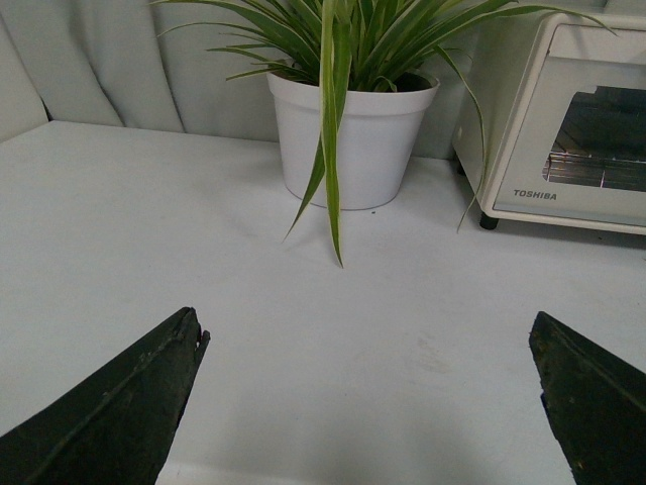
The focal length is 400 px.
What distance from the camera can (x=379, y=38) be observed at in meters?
0.371

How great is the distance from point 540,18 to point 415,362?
0.273 m

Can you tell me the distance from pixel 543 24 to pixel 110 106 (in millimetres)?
545

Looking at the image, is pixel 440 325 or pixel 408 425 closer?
pixel 408 425

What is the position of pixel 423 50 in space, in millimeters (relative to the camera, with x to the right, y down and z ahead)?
(94, -184, 373)

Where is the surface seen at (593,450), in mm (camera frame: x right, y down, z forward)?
(53, 39, 78)

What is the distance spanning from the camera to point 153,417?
0.079 m

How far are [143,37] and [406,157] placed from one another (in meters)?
0.366

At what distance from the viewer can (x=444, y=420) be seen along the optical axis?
0.234m

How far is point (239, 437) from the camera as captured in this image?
0.713ft

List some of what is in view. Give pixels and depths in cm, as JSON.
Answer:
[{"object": "oven", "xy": [565, 121], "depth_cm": 33.8}]

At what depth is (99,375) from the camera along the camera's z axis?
0.073 meters

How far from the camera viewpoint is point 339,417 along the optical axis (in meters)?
0.231

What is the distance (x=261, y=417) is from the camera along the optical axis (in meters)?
0.228

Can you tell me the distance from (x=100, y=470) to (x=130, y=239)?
33.5 centimetres

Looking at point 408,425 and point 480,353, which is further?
point 480,353

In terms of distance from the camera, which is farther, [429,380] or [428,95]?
[428,95]

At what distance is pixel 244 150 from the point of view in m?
0.568
